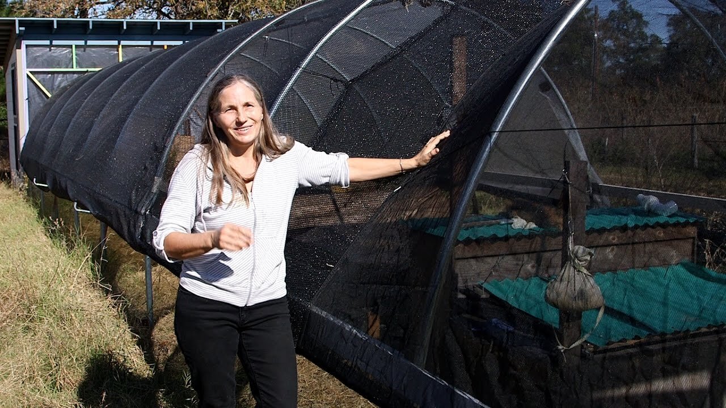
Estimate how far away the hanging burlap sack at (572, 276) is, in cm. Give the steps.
Opposite edges: (574, 245), (574, 312)
Physical size ≈ 19.1 cm
Size in the image = 312 - 245 = 67 px
Focal length ≈ 740 px
Distance = focal length * physical size / size in the image = 740 * 19.1 / 67 = 211.0 cm
